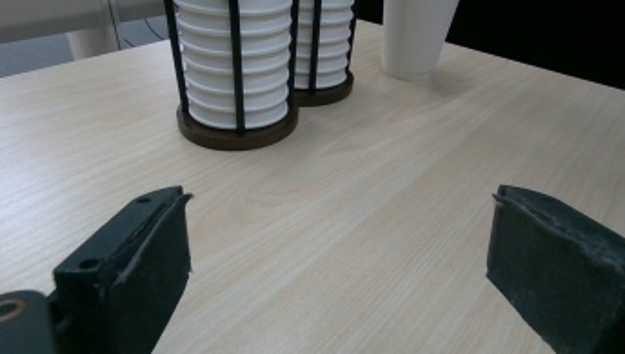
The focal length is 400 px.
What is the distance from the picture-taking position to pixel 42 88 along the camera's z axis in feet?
1.16

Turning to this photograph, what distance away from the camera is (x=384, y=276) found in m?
0.21

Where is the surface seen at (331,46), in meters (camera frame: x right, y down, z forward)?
(0.016, -0.112, 0.337)

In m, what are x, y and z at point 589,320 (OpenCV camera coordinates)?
(0.049, 0.026, 0.070)

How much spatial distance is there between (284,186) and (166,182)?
3.11 inches

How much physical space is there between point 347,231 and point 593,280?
0.17m

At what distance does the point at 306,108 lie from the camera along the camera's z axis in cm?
35.6

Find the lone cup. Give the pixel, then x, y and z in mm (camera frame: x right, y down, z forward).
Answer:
[418,19], at (100, -148, 370)

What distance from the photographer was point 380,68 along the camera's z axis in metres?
0.44

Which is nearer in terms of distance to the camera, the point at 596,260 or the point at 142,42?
the point at 596,260

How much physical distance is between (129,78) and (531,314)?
39.0 cm

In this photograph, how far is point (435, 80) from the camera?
0.42 metres

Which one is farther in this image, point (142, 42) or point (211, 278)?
point (142, 42)

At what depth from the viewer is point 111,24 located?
1.10 metres

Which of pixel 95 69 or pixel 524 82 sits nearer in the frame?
pixel 95 69

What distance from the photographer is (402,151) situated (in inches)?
12.31

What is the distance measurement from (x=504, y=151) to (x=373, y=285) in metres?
0.18

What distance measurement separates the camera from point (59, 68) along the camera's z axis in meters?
0.39
